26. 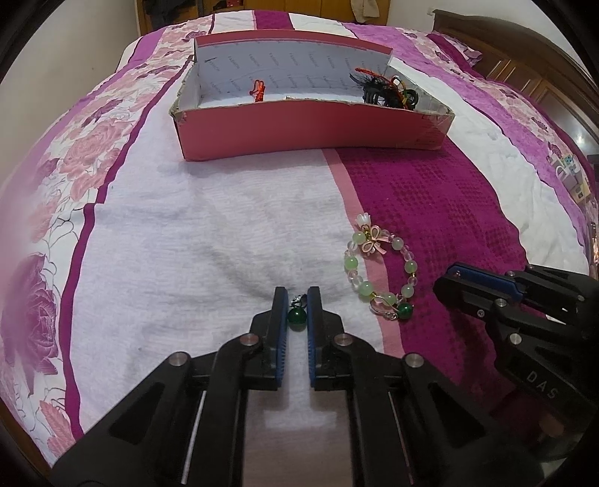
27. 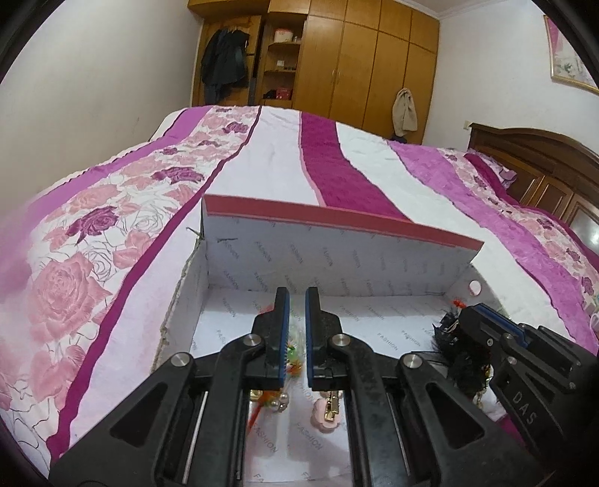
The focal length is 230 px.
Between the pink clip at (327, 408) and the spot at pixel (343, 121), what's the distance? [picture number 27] About 257.9 centimeters.
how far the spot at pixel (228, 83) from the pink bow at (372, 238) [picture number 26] They're about 26.8 centimeters apart.
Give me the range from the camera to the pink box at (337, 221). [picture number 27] The camera is 16.7 centimeters from the pink box at (337, 221).
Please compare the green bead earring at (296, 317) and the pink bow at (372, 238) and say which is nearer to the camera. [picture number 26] The green bead earring is in front.
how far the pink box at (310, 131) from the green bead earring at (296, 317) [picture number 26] Looks like 13.4 centimeters.
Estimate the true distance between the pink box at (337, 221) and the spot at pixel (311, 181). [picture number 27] 33.6 centimeters
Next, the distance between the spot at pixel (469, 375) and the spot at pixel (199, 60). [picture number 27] They're about 347.0 centimeters apart.
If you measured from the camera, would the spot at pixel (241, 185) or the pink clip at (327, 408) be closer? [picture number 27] The pink clip at (327, 408) sits closer.
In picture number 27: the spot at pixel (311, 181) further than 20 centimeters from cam yes
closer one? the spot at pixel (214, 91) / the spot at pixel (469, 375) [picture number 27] The spot at pixel (469, 375), I think.
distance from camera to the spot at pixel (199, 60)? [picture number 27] That's 215.2 centimeters.
